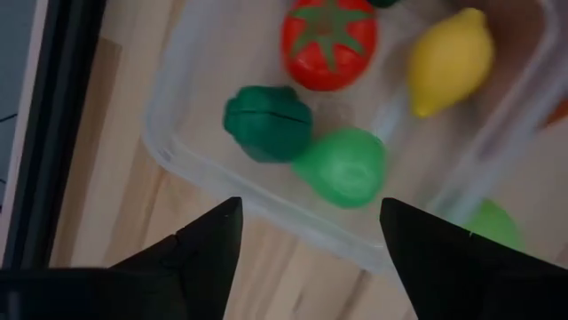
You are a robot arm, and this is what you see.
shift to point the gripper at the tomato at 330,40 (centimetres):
right 1.2; up 6.4
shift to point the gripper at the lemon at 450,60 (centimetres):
right 7.8; up 5.5
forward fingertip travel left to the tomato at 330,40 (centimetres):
5.6
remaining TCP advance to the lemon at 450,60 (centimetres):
6.6
